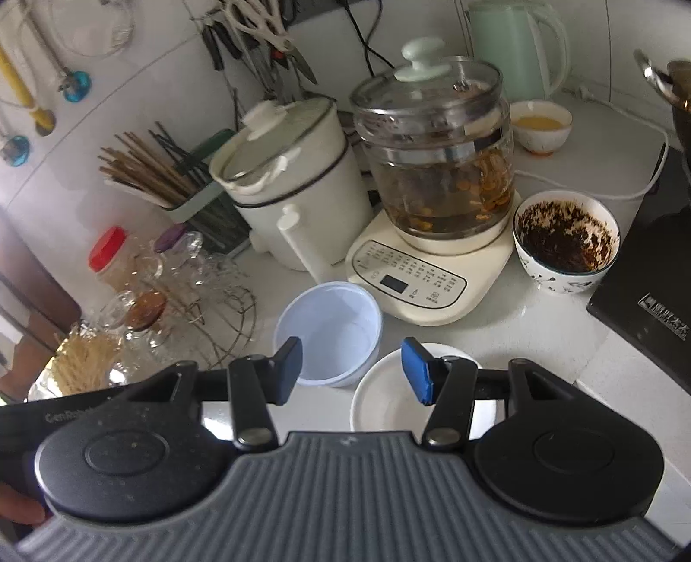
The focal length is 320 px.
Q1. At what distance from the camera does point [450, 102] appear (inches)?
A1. 8.5 inches.

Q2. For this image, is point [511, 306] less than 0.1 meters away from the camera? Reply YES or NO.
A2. NO

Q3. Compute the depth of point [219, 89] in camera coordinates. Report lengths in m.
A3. Depth: 0.465 meters.

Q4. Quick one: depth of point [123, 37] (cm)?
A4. Looks like 31.2 centimeters.

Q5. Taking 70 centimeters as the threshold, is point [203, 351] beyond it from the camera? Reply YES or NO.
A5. NO

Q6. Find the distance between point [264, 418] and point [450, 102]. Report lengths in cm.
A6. The distance is about 24.2 centimeters.

